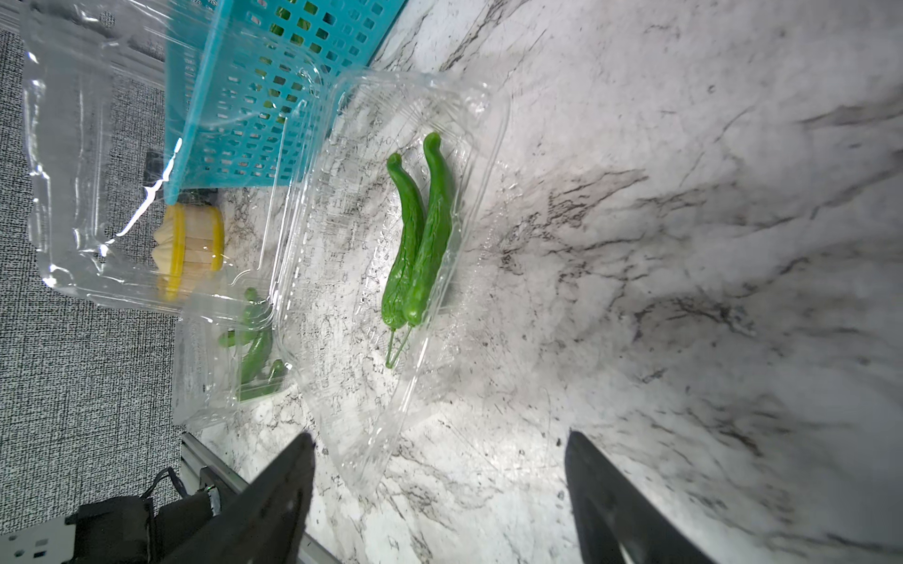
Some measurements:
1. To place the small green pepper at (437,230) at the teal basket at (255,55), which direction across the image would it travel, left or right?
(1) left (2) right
1
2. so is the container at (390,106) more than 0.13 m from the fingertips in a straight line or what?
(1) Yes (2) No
1
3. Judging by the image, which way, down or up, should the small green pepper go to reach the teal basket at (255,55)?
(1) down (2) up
2
